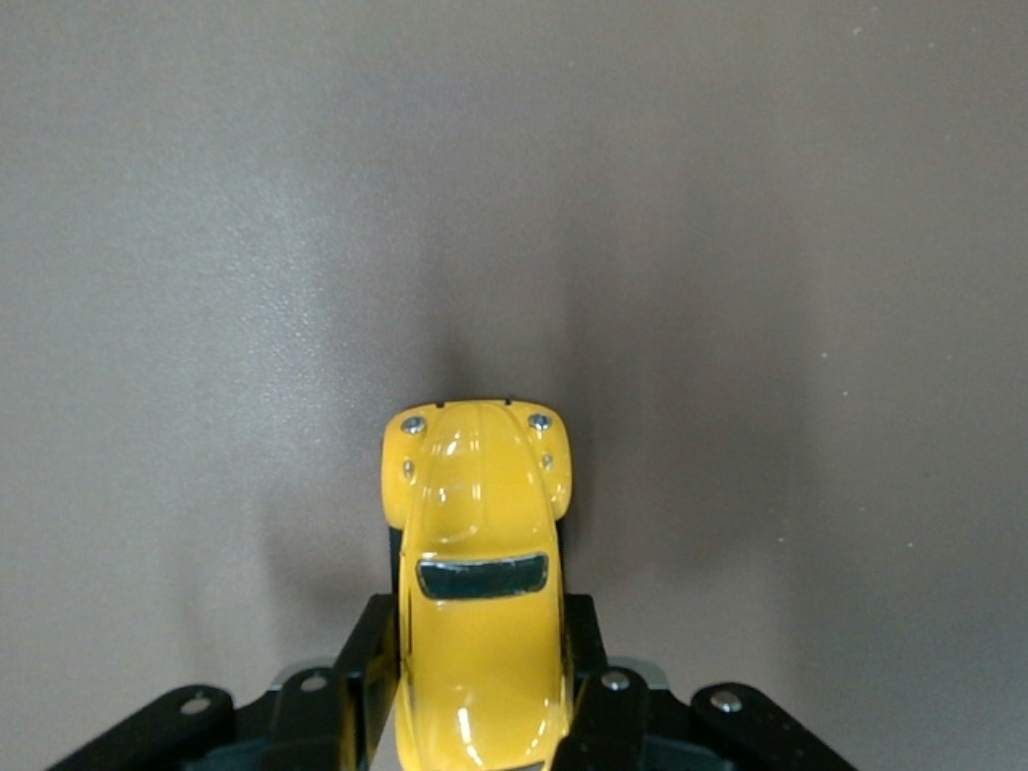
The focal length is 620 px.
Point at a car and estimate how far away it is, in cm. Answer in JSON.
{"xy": [476, 473], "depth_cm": 14.6}
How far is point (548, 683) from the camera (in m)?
0.140
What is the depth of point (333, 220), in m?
0.159
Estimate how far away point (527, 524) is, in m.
0.144
